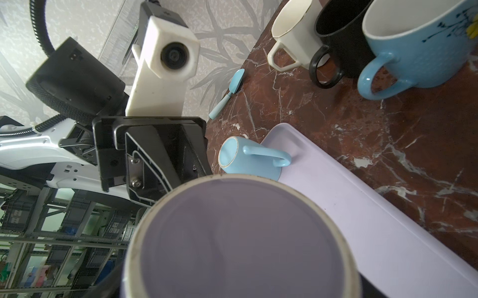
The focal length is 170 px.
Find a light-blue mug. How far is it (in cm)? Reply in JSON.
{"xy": [244, 157], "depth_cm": 28.5}
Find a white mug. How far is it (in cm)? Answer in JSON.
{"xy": [294, 35], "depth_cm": 28.8}
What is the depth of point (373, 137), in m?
0.23
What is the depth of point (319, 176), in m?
0.27
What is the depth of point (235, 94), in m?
0.60
